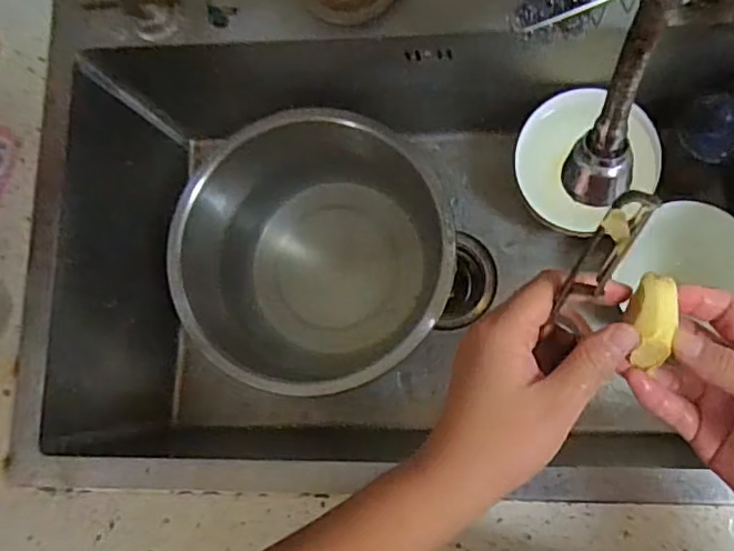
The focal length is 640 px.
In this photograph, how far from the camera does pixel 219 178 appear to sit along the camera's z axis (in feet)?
2.228

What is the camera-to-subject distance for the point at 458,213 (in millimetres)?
706

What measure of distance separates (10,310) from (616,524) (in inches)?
20.86

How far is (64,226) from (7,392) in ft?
0.484

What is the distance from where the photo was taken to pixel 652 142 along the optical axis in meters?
0.580

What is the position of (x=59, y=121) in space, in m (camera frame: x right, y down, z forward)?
(-0.260, -0.131, 0.605)

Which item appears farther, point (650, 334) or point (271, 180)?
point (271, 180)

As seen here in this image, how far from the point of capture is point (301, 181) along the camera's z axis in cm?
73.3

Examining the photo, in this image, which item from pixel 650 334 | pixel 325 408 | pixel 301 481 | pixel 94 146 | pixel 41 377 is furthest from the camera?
pixel 325 408

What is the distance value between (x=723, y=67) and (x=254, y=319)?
526 millimetres

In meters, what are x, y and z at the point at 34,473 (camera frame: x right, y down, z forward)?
(-0.268, 0.165, 0.566)

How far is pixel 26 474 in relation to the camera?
56.7cm

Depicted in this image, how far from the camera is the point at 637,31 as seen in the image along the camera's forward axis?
277mm

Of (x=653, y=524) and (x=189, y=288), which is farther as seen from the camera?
(x=189, y=288)

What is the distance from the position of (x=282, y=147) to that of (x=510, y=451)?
50.0 cm

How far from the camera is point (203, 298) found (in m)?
0.682

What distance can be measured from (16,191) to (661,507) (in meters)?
0.594

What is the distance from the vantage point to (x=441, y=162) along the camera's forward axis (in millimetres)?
711

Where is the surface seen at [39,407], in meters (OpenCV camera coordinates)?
(-0.267, 0.111, 0.573)

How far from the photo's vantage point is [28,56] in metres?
0.629

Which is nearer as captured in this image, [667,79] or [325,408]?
[667,79]

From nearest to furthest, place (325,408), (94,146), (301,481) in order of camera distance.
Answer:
(301,481) → (94,146) → (325,408)

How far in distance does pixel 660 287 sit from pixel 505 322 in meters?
0.076
